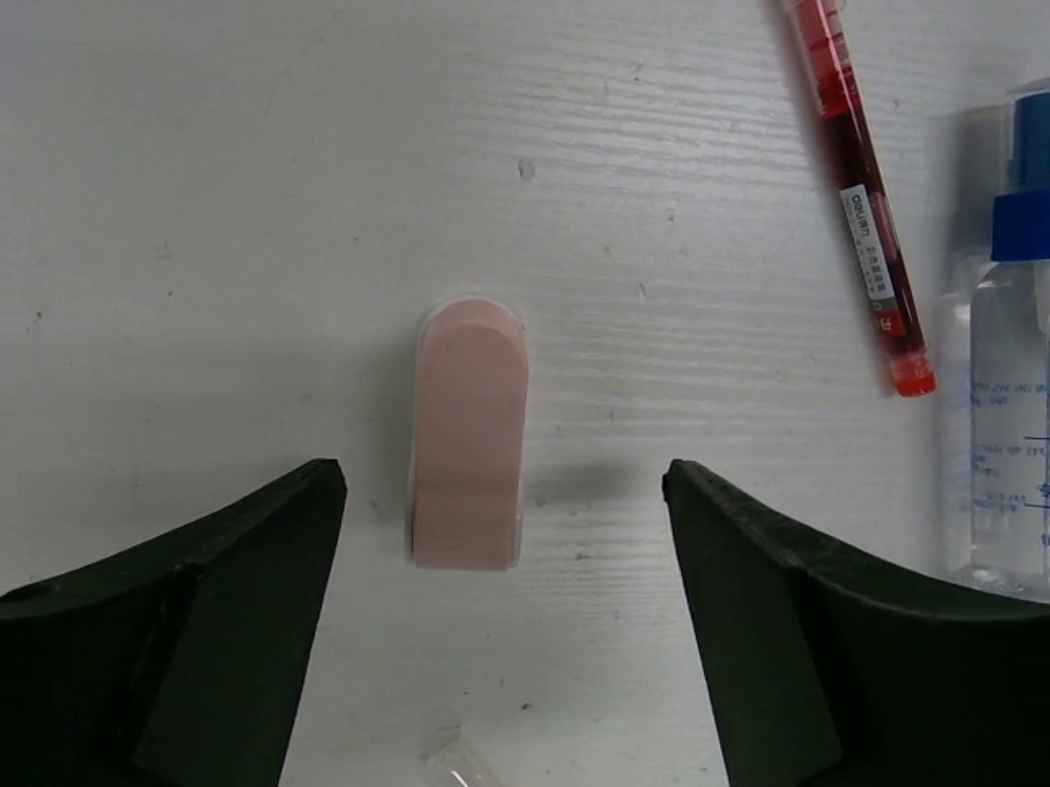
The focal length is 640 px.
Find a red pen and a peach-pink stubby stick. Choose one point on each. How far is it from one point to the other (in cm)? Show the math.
Red pen: pixel (857, 181), depth ~ 15.7 cm
Peach-pink stubby stick: pixel (470, 435), depth ~ 13.1 cm
Difference across the image ~ 11.1 cm
Depth difference = 15.7 - 13.1 = 2.6 cm
Total distance = sqrt(difference across the image**2 + depth difference**2) = sqrt(11.1**2 + 2.6**2) = 11.4 cm
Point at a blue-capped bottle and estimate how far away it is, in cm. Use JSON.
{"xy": [1004, 377], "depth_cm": 15.9}
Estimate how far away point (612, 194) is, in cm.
15.8
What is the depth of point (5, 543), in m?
0.161
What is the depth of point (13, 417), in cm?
15.6
